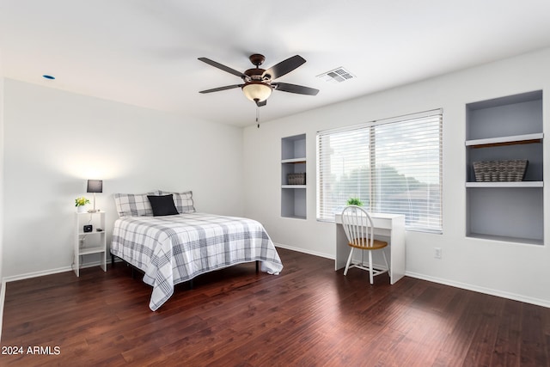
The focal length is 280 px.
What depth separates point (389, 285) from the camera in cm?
325

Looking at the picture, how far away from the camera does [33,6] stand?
206cm

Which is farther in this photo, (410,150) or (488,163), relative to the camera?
(410,150)

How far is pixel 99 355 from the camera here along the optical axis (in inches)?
75.1

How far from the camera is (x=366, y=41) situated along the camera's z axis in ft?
8.50

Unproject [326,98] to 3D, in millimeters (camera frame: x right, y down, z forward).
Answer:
(774, -1289, 4188)

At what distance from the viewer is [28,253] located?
11.7 ft

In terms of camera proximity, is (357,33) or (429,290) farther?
(429,290)

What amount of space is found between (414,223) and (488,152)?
47.2 inches

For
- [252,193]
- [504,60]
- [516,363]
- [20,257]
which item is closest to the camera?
[516,363]

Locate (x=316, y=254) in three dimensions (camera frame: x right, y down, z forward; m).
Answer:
(0.71, 1.21, 4.68)

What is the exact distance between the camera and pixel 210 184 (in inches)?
219

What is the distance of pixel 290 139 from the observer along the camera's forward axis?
18.0ft

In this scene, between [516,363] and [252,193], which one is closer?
[516,363]

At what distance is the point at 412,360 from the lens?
185 centimetres

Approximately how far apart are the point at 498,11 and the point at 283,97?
2.56 metres

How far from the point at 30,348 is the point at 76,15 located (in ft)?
8.26

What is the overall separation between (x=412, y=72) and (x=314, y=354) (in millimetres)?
3134

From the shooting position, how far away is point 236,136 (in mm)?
6055

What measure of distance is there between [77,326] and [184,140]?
3.48 meters

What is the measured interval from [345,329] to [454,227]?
1935 millimetres

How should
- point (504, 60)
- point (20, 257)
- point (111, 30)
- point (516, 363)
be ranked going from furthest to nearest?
point (20, 257)
point (504, 60)
point (111, 30)
point (516, 363)

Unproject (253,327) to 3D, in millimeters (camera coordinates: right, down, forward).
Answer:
(-175, 1193, 2299)
